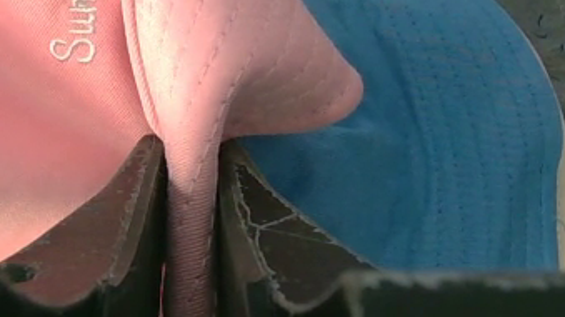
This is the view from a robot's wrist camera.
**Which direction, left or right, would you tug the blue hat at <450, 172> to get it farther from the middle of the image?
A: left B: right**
B: right

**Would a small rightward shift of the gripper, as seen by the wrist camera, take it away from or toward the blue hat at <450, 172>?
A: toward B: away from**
A: toward

